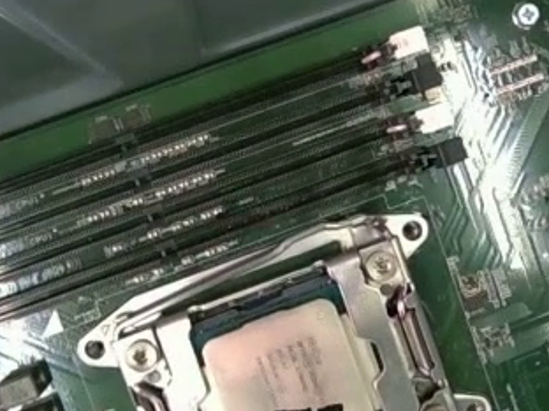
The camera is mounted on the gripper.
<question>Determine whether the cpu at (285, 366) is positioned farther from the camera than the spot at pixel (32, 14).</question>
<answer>yes</answer>
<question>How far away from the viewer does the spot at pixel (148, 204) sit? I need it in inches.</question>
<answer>7.5 inches</answer>
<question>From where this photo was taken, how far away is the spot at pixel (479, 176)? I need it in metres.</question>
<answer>0.200 metres</answer>
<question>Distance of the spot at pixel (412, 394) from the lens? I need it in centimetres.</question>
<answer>19.6 centimetres</answer>
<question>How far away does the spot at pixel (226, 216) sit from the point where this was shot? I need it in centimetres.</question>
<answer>19.3 centimetres</answer>
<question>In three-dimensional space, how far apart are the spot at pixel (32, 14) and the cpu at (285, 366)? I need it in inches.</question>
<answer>4.9 inches</answer>
